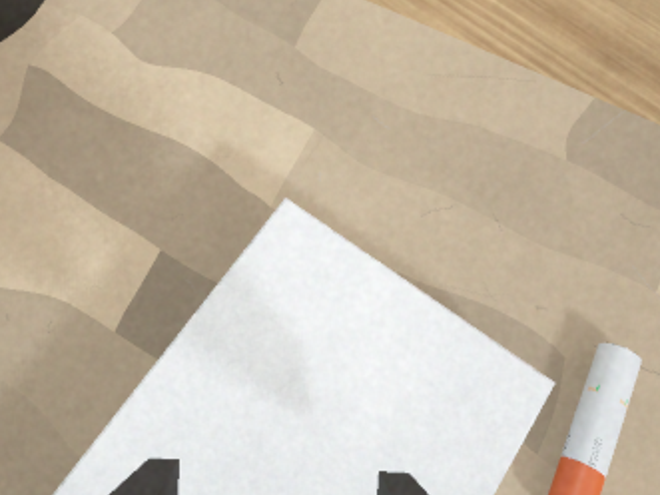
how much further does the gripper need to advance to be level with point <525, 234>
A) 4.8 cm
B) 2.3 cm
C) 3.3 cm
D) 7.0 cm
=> D
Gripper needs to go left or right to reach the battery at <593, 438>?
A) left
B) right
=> B
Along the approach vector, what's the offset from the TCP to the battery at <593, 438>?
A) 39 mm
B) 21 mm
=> A
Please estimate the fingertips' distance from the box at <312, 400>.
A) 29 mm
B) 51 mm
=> A
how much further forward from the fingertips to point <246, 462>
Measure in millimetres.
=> 21 mm
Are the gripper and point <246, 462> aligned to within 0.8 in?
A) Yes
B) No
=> A
